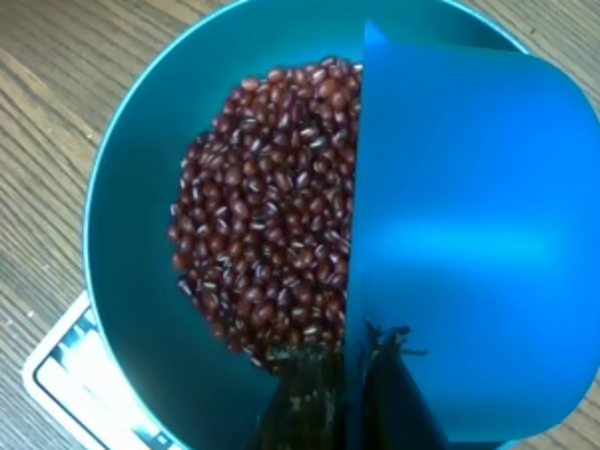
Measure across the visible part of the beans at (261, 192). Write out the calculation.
Real size ≈ 11.1 cm
Edges: (250, 355), (270, 69)
Size in the image = √((270 - 250)² + (355 - 69)²) = 287 px
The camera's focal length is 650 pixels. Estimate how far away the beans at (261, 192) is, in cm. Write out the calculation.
Distance from the camera = focal length × real size / size in the image = 650 × 11.1 / 287 = 25.1 cm
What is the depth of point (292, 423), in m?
0.068
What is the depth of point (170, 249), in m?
0.248
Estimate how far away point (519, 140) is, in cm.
10.8
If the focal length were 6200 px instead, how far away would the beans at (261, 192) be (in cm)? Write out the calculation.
Distance from the camera = focal length × real size / size in the image = 6200 × 11.1 / 287 = 239.8 cm
